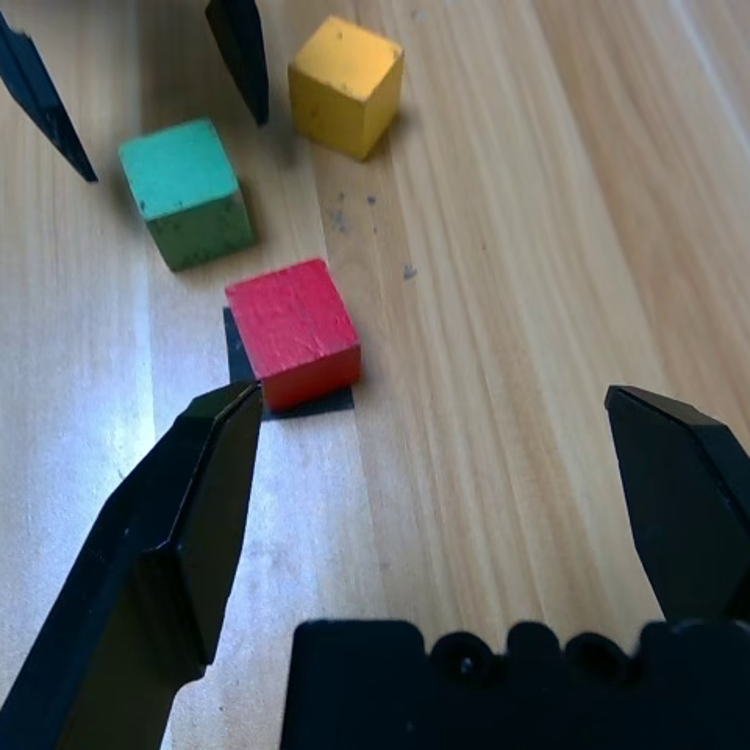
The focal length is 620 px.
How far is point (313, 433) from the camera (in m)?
0.250
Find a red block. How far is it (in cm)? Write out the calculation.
Pixel: (294, 328)
Edge pixels: (275, 270), (320, 395)
Size in the image = √((320 - 275)² + (395 - 270)²) = 133 px
Actual size ≈ 5.2 cm
Depth = focal length · actual size / size in the image = 620 · 5.2 / 133 = 24.2 cm
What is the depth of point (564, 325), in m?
0.275
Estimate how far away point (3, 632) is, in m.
0.215
